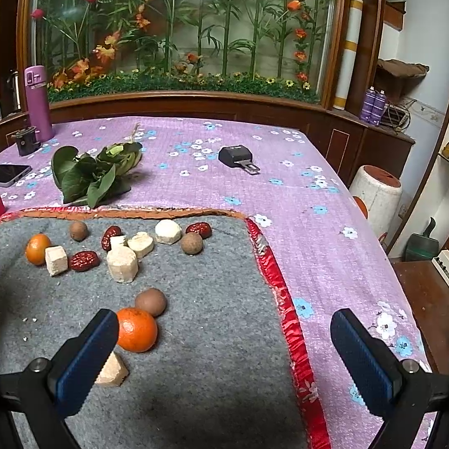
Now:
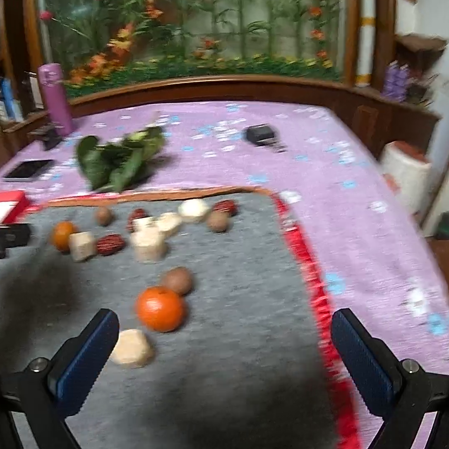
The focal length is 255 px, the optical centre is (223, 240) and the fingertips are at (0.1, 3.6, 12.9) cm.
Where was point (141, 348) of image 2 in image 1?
[117, 368]
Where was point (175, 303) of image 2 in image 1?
[149, 324]
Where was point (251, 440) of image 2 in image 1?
out of view
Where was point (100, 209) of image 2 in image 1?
[75, 223]
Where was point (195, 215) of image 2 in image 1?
[169, 236]
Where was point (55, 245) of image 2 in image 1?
[29, 258]
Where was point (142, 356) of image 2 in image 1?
[117, 376]
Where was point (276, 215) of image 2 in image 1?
[248, 239]
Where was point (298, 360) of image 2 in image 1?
[270, 381]
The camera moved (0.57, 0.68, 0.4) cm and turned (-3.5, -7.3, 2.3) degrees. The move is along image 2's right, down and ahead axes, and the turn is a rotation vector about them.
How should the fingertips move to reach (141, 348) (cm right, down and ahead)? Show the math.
In image 1: (117, 368)
Lens distortion: too large to triangulate
Depth by eye ≈ 15.6 cm
Right of the camera ≈ -5.5 cm
Down from the camera ≈ 7.4 cm
From the fingertips = (right, down, depth) - fingertips = (-5.5, 7.4, 15.6) - (0.1, 3.6, 12.9) = (-5.6, 3.8, 2.7) cm
Would closing now pinch that exact spot? no
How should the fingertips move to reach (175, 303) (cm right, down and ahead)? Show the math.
In image 1: (149, 324)
Lens distortion: too large to triangulate
Depth by eye ≈ 17.1 cm
Right of the camera ≈ -3.3 cm
Down from the camera ≈ 4.4 cm
From the fingertips = (right, down, depth) - fingertips = (-3.3, 4.4, 17.1) - (0.1, 3.6, 12.9) = (-3.4, 0.8, 4.2) cm
Would closing now pinch that exact spot? no
